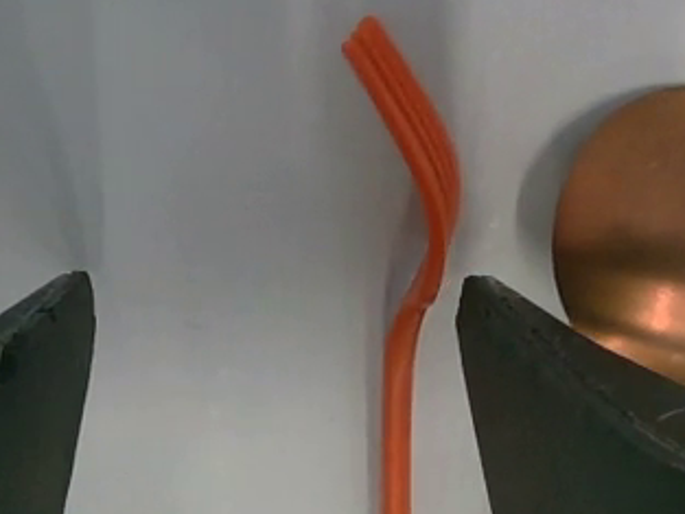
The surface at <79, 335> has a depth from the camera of 5.4 inches.
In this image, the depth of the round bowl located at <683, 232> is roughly 5.9 inches.
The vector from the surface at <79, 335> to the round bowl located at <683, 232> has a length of 4.1 inches.
